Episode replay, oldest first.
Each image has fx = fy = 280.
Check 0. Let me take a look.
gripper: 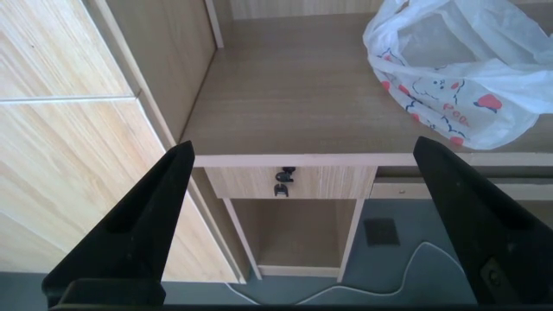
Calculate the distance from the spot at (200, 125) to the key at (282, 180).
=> ~0.170 meters
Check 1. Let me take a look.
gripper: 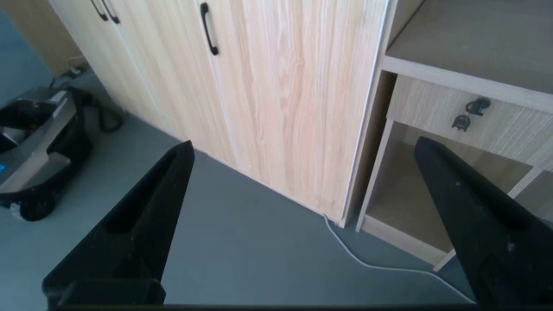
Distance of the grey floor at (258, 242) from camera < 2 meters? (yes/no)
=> Yes
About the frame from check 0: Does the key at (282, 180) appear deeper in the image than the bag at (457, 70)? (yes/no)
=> Yes
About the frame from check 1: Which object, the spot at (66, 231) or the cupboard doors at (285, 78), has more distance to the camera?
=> The spot at (66, 231)
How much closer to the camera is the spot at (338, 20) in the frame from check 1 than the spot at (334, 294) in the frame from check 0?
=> 0.472 meters
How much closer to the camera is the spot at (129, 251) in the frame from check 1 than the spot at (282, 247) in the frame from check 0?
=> 0.876 meters
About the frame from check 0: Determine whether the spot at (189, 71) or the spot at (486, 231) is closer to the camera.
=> The spot at (486, 231)
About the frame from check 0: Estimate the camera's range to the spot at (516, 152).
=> ~0.406 meters
